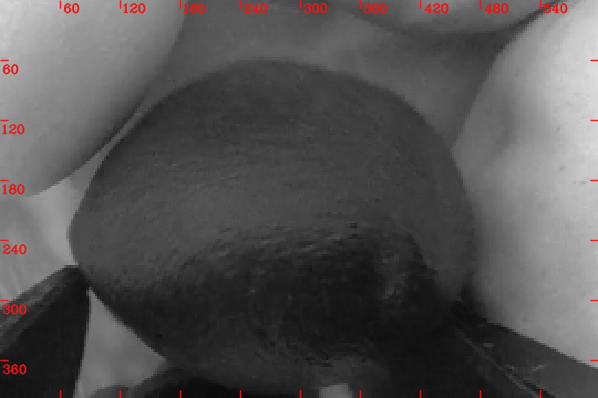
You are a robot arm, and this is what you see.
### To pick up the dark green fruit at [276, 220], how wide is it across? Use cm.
approximately 5.6 cm

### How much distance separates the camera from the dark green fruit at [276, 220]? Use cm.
approximately 9.2 cm

